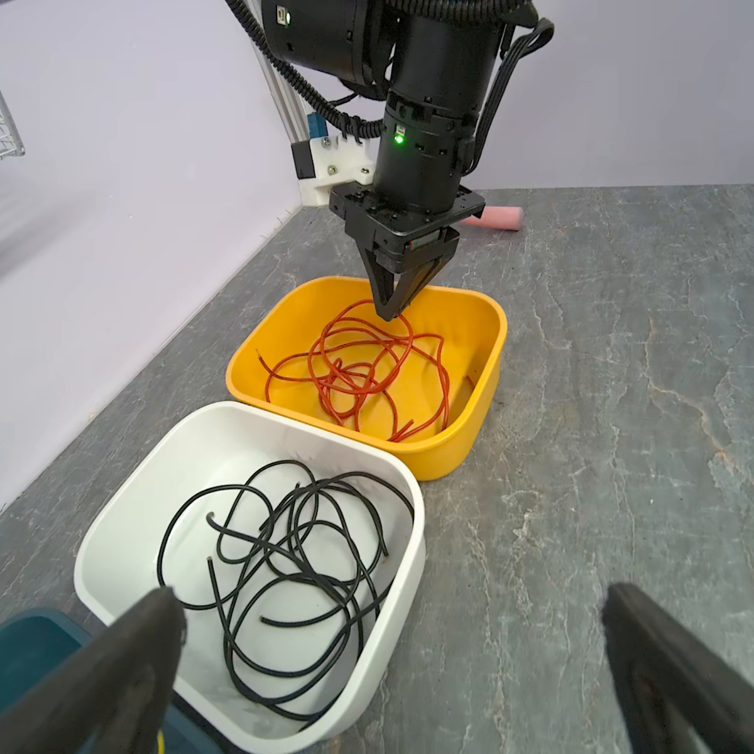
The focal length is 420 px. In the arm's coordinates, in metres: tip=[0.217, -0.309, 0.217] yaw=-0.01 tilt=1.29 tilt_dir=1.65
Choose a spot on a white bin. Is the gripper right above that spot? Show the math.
White bin: pixel (232, 438)
Going straight down, the gripper lands: below the image
Gap right in the image ~ -0.191 m
Gap up in the image ~ 0.213 m
Image right, in the arm's axes = (cos(yaw), sin(yaw)) = (cos(-0.01), sin(-0.01)) = (1.000, -0.010)
Image up, in the arm's axes = (-sin(yaw), cos(yaw)) = (0.010, 1.000)
Move = gap right * image right + gap up * image up = -0.191 * (1.000, -0.010) + 0.213 * (0.010, 1.000) = (-0.189, 0.215) m
New position = tip + move = (0.217, -0.309) + (-0.189, 0.215) = (0.028, -0.094) m
Length of the move = sqrt((-0.189)**2 + 0.215**2) = 0.286 m
Lined up (within 0.02 m)? 0.286 >= 0.02, so no
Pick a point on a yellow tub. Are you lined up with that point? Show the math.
Yellow tub: pixel (462, 315)
Going straight down, the gripper lands: below the image
Gap right in the image ~ 0.034 m
Gap up in the image ~ 0.285 m
Image right, in the arm's axes = (cos(yaw), sin(yaw)) = (cos(-0.01), sin(-0.01)) = (1.000, -0.010)
Image up, in the arm's axes = (-sin(yaw), cos(yaw)) = (0.010, 1.000)
Move = gap right * image right + gap up * image up = 0.034 * (1.000, -0.010) + 0.285 * (0.010, 1.000) = (0.037, 0.285) m
New position = tip + move = (0.217, -0.309) + (0.037, 0.285) = (0.254, -0.024) m
Length of the move = sqrt(0.037**2 + 0.285**2) = 0.287 m
Lined up (within 0.02 m)? 0.287 >= 0.02, so no
